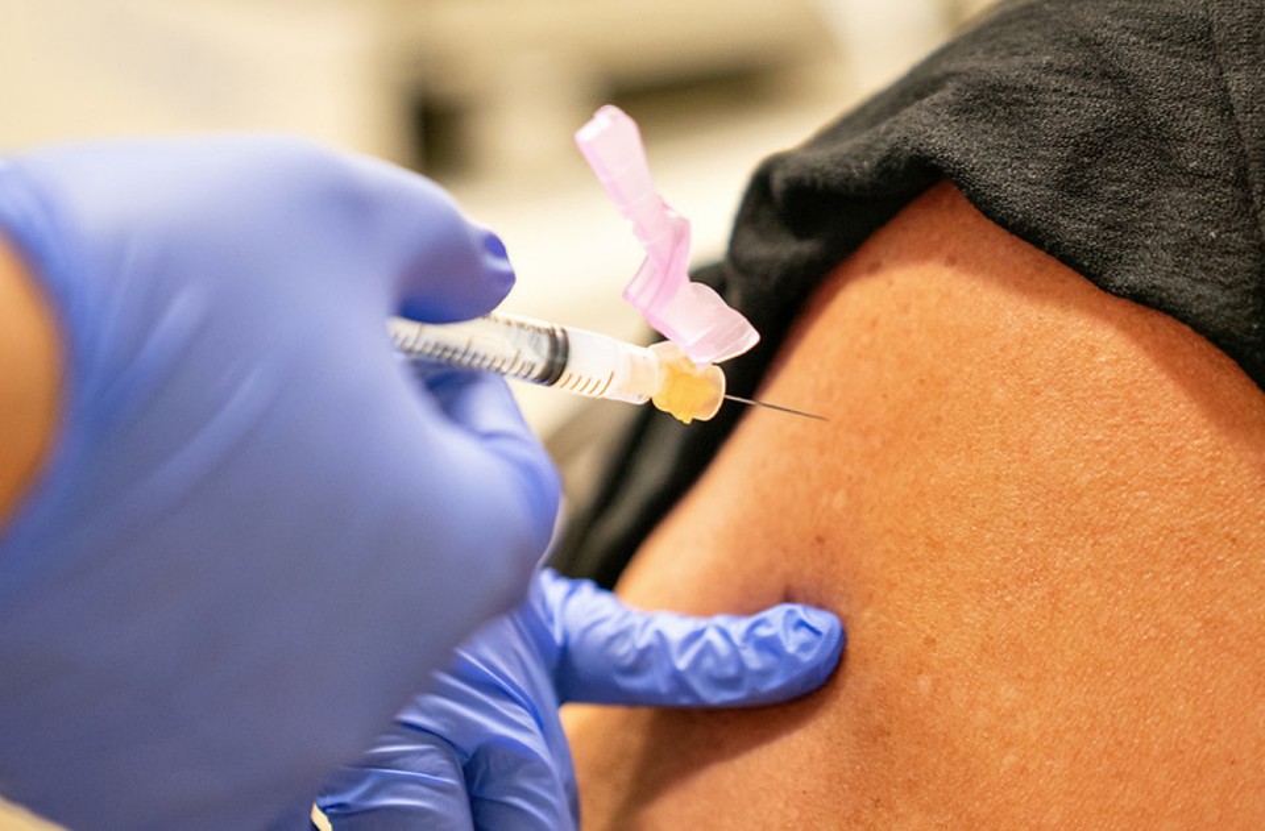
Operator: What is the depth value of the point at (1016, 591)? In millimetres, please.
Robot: Somewhere near 252 millimetres.
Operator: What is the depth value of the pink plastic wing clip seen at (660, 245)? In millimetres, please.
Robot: Somewhere near 252 millimetres.
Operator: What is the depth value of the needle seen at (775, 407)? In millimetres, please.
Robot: Somewhere near 295 millimetres.
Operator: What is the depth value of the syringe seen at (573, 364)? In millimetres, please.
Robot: Somewhere near 258 millimetres.
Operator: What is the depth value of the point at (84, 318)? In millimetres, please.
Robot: Somewhere near 191 millimetres.
